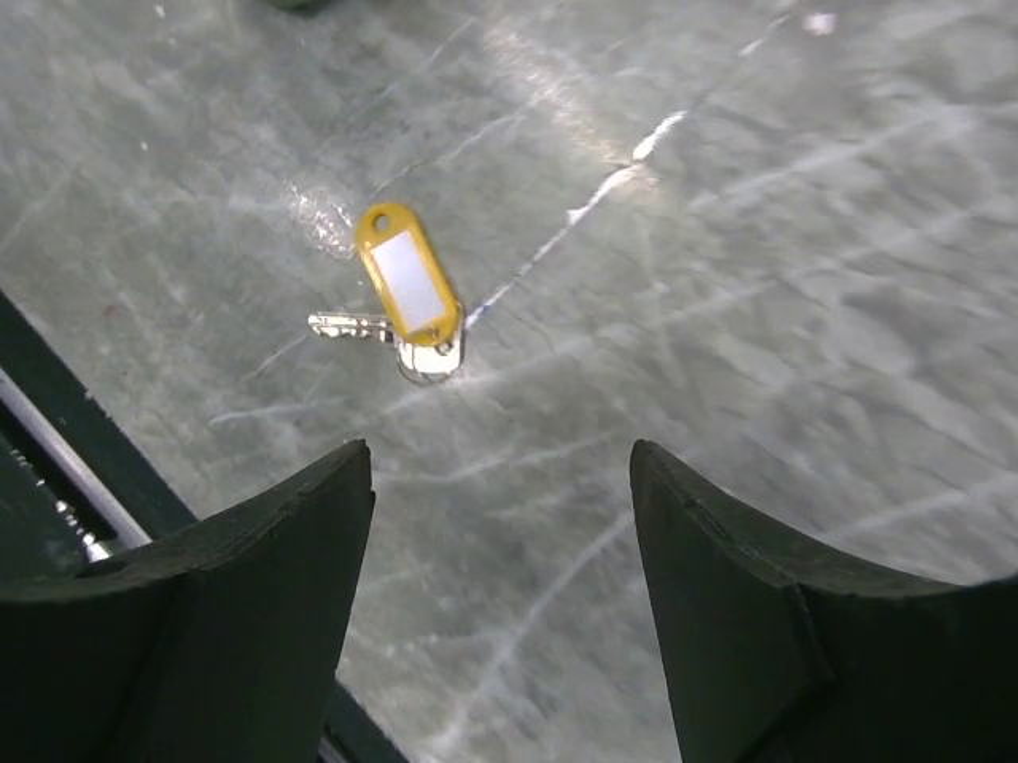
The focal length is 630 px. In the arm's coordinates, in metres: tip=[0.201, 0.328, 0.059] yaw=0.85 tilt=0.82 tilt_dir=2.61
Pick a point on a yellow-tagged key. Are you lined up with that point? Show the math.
Yellow-tagged key: at (411, 285)
Spot straight below the gripper: (537, 424)
Error right in the picture: about -0.039 m
Error up in the picture: about 0.044 m
Picture right, in the arm's axes = (cos(yaw), sin(yaw)) = (cos(0.85), sin(0.85)) = (0.660, 0.751)
Picture up, in the arm's axes = (-sin(yaw), cos(yaw)) = (-0.751, 0.660)
Move = error right * picture right + error up * picture up = -0.039 * (0.660, 0.751) + 0.044 * (-0.751, 0.660) = (-0.059, 0.000) m
Target = tip + move = (0.201, 0.328) + (-0.059, 0.000) = (0.142, 0.328) m
Distance to move = sqrt((-0.059)^2 + 0.000^2) = 0.059 m
Lined up (within 0.02 m)? 0.059 >= 0.02, so no
